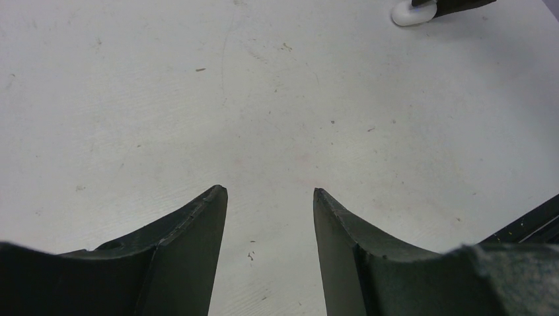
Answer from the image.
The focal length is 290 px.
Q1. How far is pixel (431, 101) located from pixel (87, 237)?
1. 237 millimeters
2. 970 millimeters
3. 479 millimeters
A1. 3

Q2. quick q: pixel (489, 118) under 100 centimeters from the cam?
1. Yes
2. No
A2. 1

